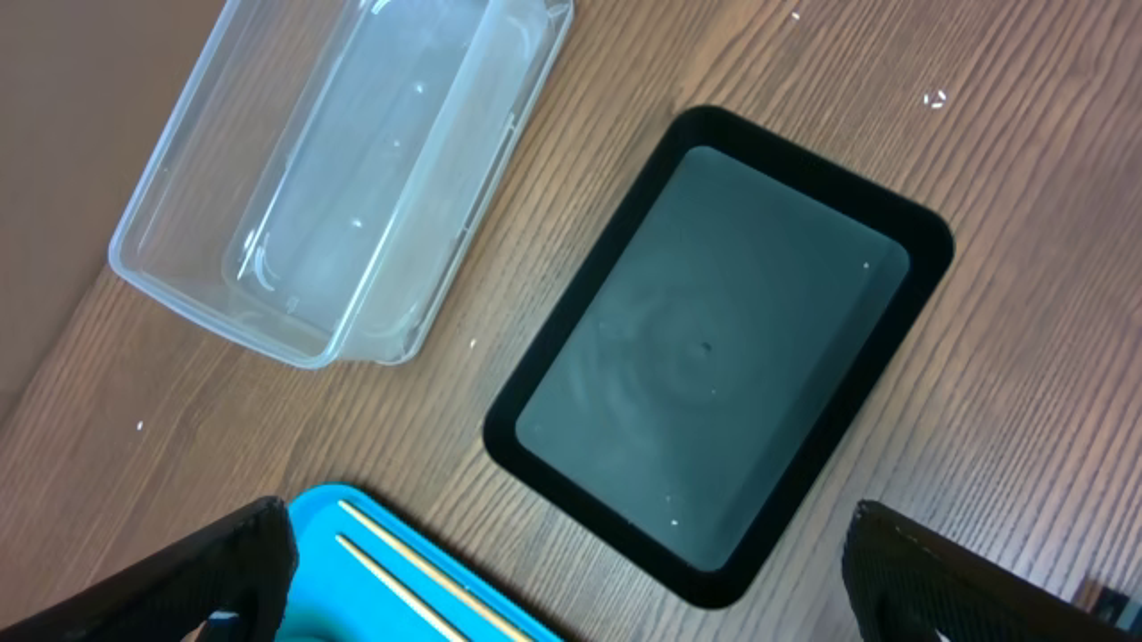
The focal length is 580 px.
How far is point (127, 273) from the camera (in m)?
0.366
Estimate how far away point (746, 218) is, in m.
0.393
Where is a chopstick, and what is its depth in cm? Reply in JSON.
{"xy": [366, 523], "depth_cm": 41.4}
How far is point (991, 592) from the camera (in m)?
0.064
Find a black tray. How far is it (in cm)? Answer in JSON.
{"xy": [739, 309], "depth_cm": 38.6}
